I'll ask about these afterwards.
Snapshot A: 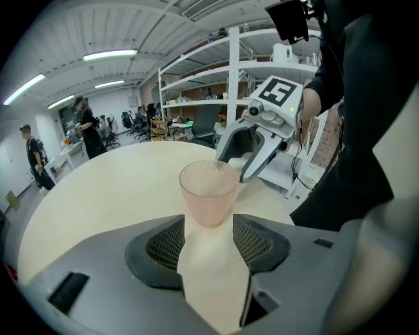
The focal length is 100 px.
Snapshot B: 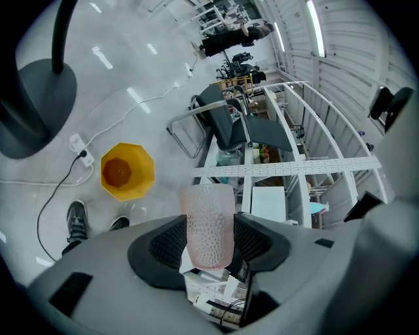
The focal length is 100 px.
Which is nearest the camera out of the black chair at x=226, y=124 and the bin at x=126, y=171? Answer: the bin
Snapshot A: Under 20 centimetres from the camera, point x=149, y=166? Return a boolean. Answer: false
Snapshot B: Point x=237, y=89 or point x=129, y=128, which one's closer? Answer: point x=129, y=128
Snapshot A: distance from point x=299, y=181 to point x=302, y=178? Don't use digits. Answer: six centimetres
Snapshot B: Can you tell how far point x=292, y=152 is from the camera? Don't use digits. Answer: seventy-two centimetres
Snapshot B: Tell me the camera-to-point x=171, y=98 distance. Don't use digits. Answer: eighty-four centimetres
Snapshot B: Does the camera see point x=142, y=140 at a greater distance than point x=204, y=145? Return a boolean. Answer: false
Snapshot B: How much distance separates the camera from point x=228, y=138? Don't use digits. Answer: eighty-six centimetres
